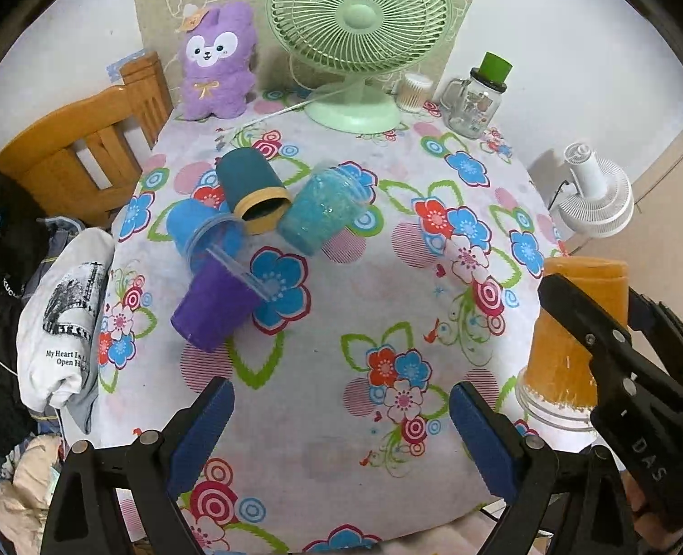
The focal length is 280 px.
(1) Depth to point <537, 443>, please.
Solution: about 5.9 cm
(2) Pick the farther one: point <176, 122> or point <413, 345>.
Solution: point <176, 122>
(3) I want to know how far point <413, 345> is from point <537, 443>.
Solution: about 22.4 cm
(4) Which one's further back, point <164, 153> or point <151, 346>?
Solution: point <164, 153>
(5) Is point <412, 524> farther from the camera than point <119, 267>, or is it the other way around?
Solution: point <119, 267>
